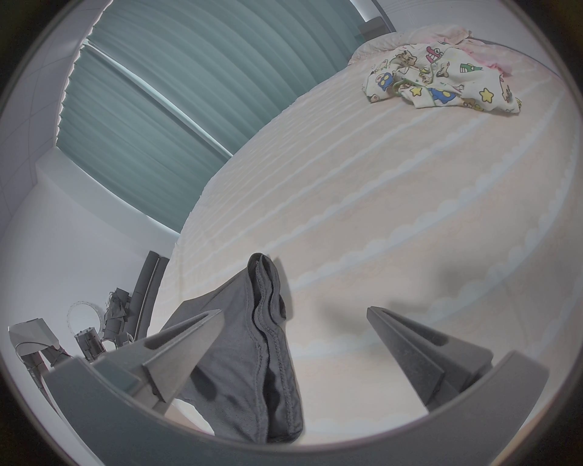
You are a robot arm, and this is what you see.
the spot at (298, 368) range from camera ... 128mm.
the spot at (255, 109) camera range ... 1165mm.
the spot at (166, 248) distance from the spot at (385, 277) ... 2569mm.
